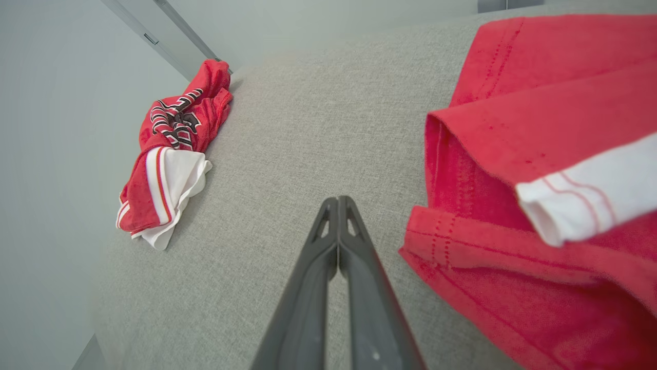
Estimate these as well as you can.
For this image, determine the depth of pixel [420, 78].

About 0.222 m

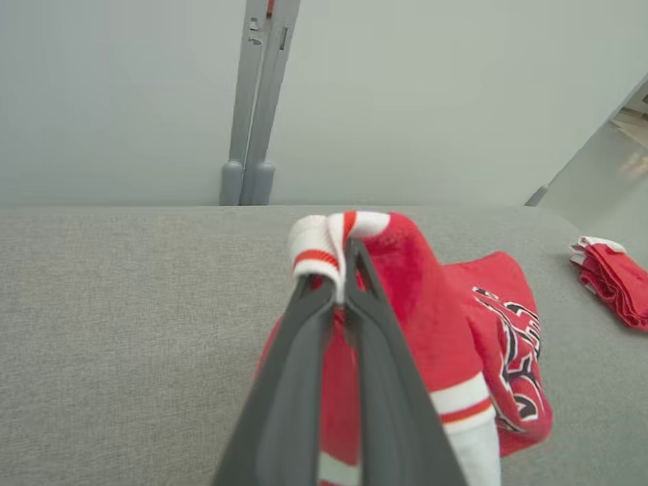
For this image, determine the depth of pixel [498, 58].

About 0.670 m

